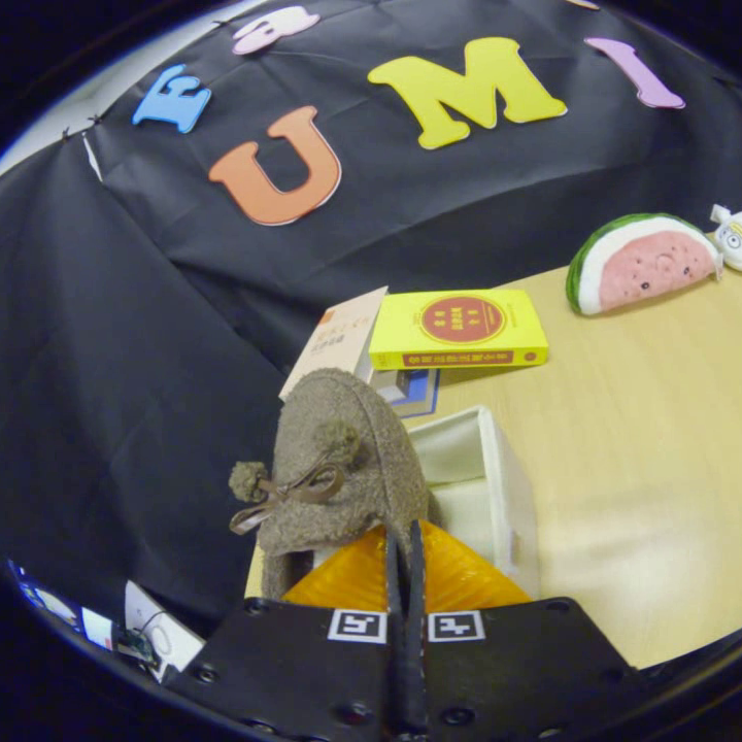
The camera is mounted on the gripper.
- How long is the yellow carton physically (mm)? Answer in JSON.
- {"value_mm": 259}
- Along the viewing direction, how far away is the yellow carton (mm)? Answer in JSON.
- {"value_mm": 496}
